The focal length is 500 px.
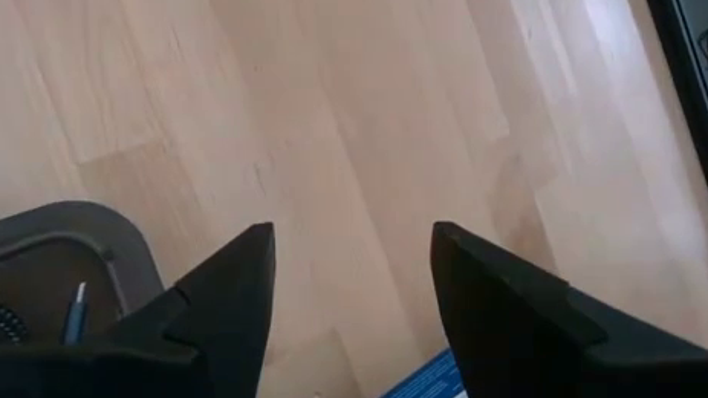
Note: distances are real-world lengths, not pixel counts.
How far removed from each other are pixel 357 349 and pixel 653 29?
42.5cm

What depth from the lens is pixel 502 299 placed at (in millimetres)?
81

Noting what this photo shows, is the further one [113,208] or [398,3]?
[398,3]

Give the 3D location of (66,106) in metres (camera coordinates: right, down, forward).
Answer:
(-0.138, -0.044, 0.225)

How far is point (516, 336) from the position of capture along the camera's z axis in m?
0.078

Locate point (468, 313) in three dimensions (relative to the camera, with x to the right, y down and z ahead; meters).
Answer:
(0.020, 0.020, 0.093)

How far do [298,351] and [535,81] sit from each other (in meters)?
0.273

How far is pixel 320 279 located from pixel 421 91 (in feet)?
0.472

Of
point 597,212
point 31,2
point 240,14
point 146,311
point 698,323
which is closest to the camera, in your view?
point 146,311

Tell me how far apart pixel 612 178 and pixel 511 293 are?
403 mm

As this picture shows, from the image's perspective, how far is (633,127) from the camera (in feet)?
1.494

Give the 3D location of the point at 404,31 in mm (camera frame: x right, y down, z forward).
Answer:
(33, -113, 333)

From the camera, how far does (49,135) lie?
0.220m

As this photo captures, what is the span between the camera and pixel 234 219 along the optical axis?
0.264 meters

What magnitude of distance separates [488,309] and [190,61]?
224mm

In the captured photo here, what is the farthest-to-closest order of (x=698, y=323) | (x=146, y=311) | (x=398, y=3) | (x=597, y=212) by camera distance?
(x=698, y=323), (x=597, y=212), (x=398, y=3), (x=146, y=311)

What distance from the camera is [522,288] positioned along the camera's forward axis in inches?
3.09

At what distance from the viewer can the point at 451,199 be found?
0.341 m

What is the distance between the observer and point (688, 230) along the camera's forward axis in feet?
1.584

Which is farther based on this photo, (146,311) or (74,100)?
(74,100)

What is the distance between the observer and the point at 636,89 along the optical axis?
464mm

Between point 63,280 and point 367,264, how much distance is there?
0.165m

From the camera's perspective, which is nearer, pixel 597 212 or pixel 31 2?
pixel 31 2
